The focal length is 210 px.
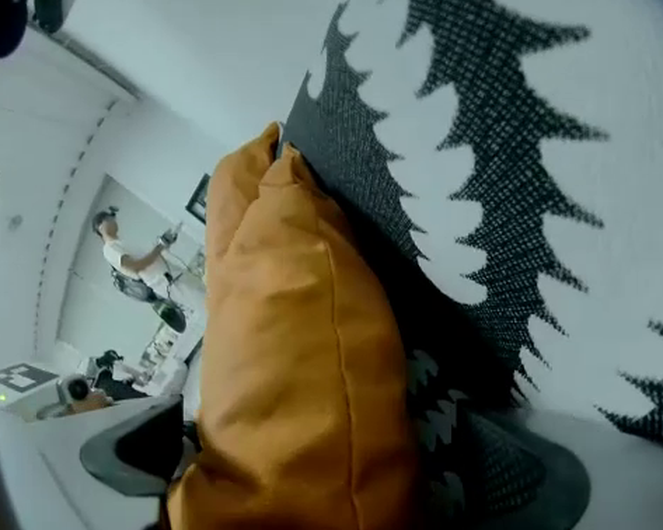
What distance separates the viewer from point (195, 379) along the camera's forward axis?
2.362m

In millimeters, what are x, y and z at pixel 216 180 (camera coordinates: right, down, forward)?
(-285, -224, 487)

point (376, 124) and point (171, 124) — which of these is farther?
point (171, 124)

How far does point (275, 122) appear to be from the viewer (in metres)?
0.397

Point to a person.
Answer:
(126, 257)

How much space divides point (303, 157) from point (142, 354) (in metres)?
4.569

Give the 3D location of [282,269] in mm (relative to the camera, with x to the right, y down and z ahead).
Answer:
(-27, 2, 117)

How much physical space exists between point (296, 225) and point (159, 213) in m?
3.238

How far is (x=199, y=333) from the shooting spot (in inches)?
113.91

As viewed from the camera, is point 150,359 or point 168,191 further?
point 150,359

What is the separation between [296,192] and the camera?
178 mm

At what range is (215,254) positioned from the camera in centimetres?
45.9

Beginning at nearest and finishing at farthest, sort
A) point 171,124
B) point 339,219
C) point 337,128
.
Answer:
1. point 337,128
2. point 339,219
3. point 171,124

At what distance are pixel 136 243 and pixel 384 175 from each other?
11.768 ft

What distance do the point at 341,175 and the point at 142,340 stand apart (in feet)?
14.473

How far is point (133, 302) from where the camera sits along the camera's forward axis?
2550 mm

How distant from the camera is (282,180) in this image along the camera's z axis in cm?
20.7

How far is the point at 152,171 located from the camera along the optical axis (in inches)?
80.79
